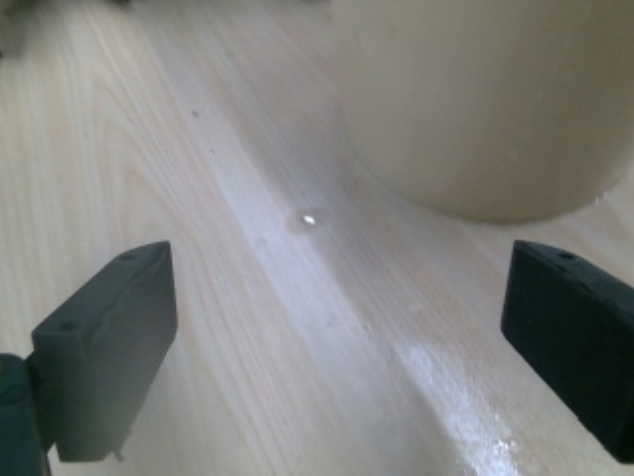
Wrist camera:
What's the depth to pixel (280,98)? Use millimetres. Roughly 236 millimetres.
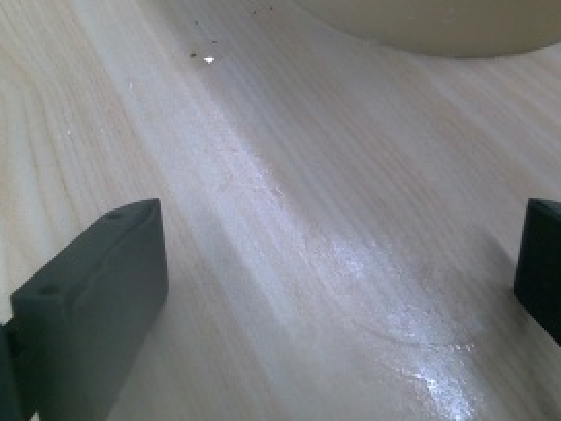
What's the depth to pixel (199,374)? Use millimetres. Roughly 96 millimetres.
